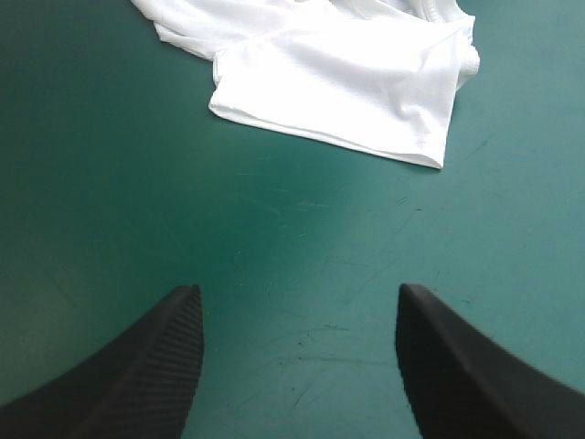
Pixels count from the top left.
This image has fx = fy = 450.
1. dist the bare teal-green cover near column 138, row 183 to the T-shirt near column 356, row 82 (cm)?
19.0 centimeters
2. At what distance from the camera does point column 192, row 167 appear (cm)?
33.3 centimeters
3. farther from camera: the T-shirt near column 356, row 82 or point column 502, row 320?
the T-shirt near column 356, row 82
4. When you look at this picture and think about how far things are from the camera, which would you say is nearer, the bare teal-green cover near column 138, row 183 or point column 108, row 328?
point column 108, row 328
5. How far does point column 546, row 244 lie from the point of view of this shot (cm)?
30.2 centimeters
